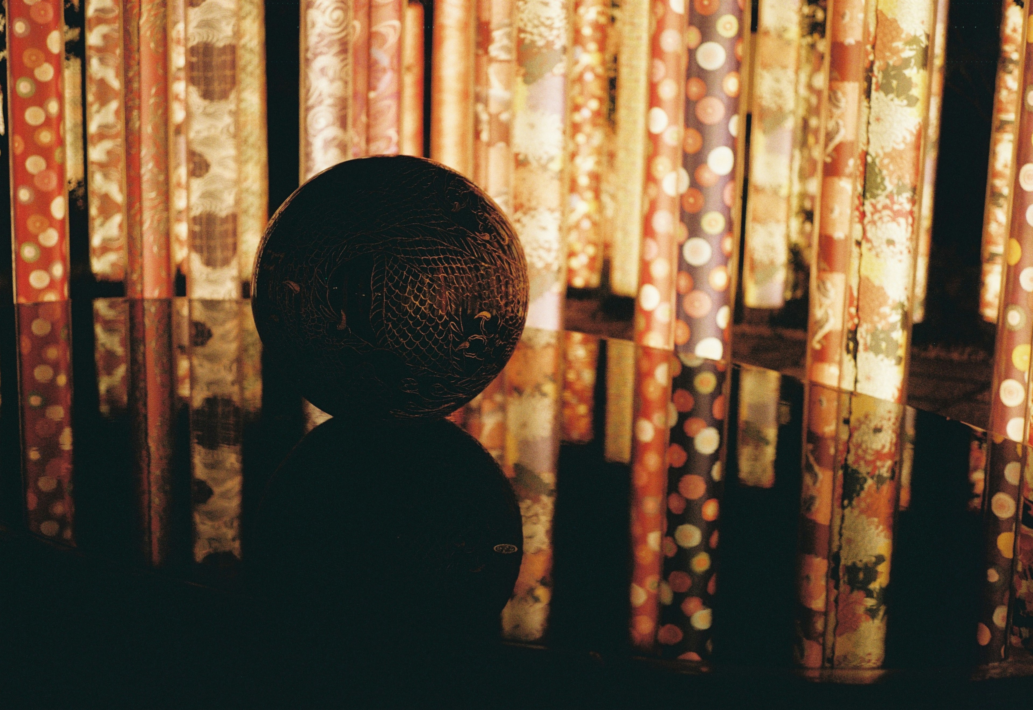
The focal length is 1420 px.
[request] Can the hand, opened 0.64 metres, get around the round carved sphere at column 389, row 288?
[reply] yes
